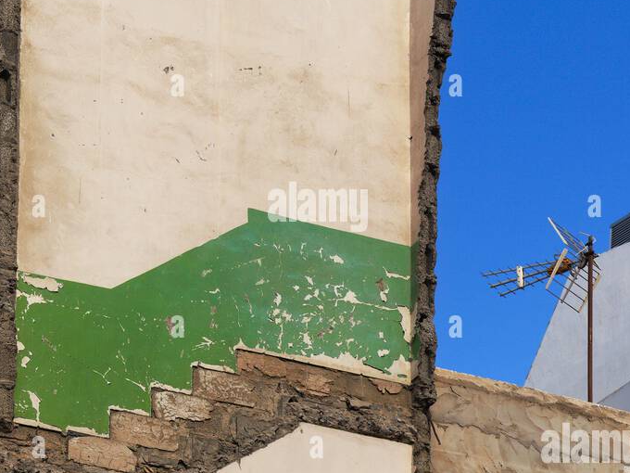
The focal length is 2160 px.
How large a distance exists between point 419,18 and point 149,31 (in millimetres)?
2323

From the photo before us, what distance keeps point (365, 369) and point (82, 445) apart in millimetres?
2368

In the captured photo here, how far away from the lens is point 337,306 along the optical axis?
1559 centimetres

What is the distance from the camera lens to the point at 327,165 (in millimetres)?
15863

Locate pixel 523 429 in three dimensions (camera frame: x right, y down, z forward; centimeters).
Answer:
(158, 146, 1635)

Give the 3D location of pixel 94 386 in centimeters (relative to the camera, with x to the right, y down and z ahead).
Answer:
(-147, 100, 1439)

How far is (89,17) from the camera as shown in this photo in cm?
1514

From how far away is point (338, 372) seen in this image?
15.5m

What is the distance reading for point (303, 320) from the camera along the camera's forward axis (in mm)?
15411

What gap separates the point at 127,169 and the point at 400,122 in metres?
2.41

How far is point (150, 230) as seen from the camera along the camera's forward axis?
49.0 ft

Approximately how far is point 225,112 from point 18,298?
2229 millimetres

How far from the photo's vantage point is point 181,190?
49.7 ft

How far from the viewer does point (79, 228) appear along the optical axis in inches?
577

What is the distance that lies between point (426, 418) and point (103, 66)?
346 centimetres

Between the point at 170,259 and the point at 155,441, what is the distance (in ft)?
4.25

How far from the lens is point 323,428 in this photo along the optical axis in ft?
49.9

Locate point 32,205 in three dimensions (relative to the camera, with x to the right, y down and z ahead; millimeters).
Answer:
(-1897, -209, 14535)
